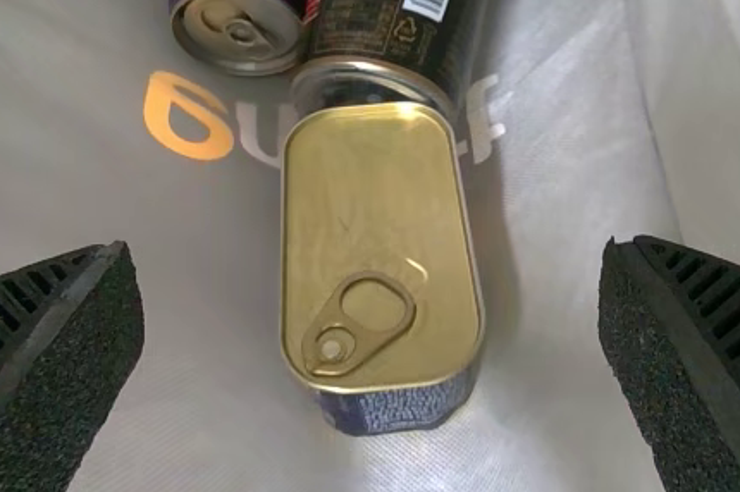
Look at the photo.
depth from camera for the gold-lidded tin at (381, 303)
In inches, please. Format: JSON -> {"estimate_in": 8}
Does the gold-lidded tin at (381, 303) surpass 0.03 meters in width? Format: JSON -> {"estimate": true}
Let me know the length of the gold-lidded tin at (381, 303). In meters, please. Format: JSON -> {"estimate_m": 0.11}
